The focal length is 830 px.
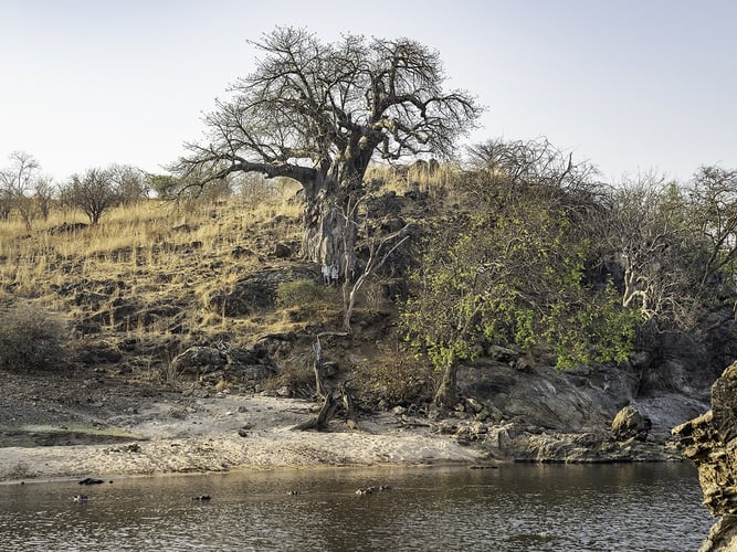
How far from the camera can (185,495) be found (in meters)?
19.5

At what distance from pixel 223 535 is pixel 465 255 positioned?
17226 millimetres

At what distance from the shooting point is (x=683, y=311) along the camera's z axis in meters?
32.6

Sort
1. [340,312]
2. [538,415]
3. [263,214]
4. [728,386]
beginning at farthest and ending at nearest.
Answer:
1. [263,214]
2. [340,312]
3. [538,415]
4. [728,386]

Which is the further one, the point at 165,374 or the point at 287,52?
the point at 287,52

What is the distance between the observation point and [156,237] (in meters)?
47.0

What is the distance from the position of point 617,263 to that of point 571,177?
5.04 m

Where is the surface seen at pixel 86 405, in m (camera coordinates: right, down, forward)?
(-8.99, 4.14, 26.39)

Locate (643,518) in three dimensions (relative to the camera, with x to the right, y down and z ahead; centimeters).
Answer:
(582, 513, 1761)

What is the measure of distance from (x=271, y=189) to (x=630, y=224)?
105ft

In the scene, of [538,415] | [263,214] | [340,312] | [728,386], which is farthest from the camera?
[263,214]

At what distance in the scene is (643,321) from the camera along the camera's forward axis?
3488cm

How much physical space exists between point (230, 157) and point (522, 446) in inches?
773

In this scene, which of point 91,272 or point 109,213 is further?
point 109,213

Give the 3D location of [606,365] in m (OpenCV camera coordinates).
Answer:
(9.73, 3.69, 34.05)

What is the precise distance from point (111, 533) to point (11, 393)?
12.1 meters

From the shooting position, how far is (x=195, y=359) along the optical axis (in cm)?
3166

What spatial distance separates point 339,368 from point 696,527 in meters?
17.3

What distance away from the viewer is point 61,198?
56539 millimetres

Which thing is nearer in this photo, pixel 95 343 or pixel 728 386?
pixel 728 386

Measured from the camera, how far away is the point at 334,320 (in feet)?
116

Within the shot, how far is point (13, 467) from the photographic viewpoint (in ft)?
70.2

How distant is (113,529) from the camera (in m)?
16.0
